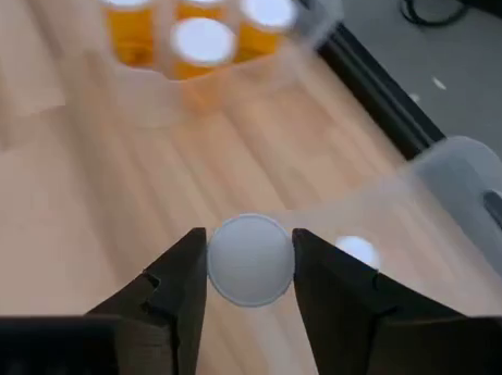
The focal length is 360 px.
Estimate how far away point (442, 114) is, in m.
1.375
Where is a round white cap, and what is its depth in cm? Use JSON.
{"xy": [269, 10], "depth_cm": 29.2}
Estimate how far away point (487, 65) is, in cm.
152.9
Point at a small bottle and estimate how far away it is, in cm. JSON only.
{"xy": [133, 47], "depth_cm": 31.4}
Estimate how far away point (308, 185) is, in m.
0.305
